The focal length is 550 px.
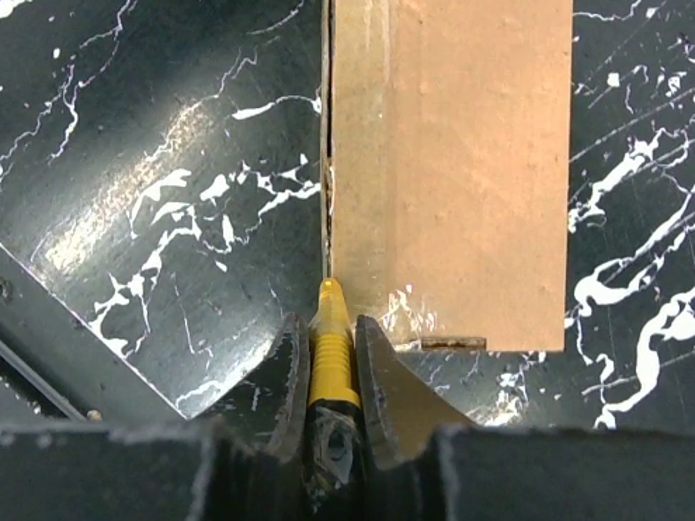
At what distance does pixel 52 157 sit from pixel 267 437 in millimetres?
227

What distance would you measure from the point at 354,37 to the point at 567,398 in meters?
0.195

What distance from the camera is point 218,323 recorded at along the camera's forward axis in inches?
10.11

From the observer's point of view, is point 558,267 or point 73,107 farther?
point 73,107

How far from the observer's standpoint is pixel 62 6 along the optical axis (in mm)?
244

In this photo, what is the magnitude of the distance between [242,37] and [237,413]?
0.211m

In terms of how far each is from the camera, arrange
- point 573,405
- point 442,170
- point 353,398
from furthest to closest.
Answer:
point 573,405
point 442,170
point 353,398

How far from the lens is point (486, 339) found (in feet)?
0.692

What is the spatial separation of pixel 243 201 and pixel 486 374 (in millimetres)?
142

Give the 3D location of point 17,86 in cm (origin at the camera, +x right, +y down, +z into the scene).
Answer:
(-14.9, -7.9, 24.5)

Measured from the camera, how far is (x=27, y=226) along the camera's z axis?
249 mm

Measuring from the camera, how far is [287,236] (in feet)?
0.840

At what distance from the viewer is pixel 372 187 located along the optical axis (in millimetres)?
198

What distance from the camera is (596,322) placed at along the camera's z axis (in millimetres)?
267

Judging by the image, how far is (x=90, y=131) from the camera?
9.77 inches

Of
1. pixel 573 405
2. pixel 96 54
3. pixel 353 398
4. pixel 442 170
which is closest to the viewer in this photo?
pixel 353 398

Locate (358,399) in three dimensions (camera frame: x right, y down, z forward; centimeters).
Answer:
(0.2, 2.6, 10.3)

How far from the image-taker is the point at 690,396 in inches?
10.70

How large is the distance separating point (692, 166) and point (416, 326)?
6.64 inches

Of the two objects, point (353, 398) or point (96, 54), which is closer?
point (353, 398)

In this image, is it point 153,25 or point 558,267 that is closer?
point 558,267

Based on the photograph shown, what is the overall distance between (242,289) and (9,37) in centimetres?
15.4

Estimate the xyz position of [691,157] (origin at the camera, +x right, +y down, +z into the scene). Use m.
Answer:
(0.166, -0.050, 0.265)
